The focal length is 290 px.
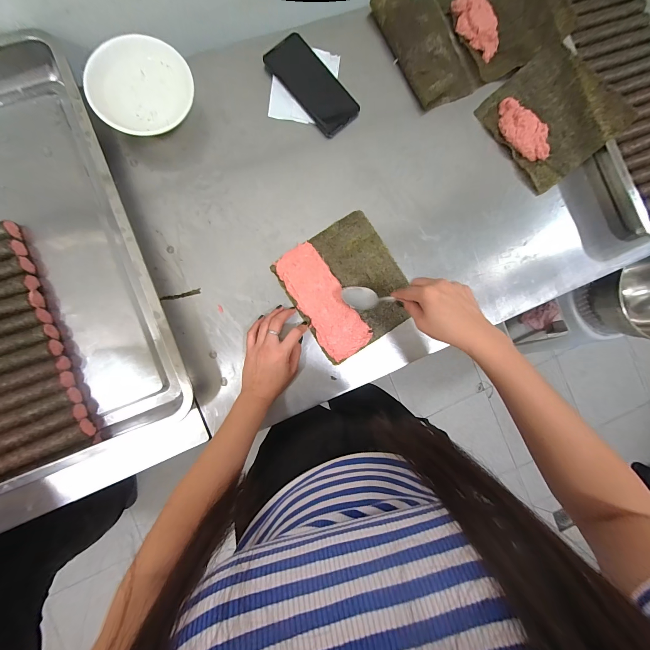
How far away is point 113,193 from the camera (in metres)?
0.401

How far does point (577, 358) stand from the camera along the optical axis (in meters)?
1.383

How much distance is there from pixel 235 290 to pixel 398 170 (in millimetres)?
346

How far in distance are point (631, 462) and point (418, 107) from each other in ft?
6.146

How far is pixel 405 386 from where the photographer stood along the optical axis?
129.1 centimetres

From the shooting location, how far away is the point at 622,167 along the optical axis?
494 mm

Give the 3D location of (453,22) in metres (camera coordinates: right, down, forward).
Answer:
(0.228, -0.537, 0.515)

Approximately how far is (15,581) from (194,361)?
0.535m

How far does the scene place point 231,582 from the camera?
15.0cm

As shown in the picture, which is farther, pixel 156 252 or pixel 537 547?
pixel 156 252

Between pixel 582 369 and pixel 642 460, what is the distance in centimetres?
51.3

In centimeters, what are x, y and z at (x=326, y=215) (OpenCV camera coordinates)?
(0.2, -18.2, 48.3)

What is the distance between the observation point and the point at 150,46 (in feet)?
1.376

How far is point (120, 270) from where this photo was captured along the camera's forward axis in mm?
441

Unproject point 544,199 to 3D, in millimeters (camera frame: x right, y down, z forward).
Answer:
(399, -229, 528)

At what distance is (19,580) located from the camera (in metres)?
0.524

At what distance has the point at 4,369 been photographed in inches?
15.36

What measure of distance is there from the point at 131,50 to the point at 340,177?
13.44 inches

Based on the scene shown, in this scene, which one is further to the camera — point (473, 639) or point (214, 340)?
point (214, 340)

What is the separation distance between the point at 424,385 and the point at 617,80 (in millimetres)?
1068

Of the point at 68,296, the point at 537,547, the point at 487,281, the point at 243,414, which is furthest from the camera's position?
the point at 487,281

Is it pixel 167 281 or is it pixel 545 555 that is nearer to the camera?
pixel 545 555

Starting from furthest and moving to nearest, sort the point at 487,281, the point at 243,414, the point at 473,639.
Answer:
the point at 487,281 → the point at 243,414 → the point at 473,639
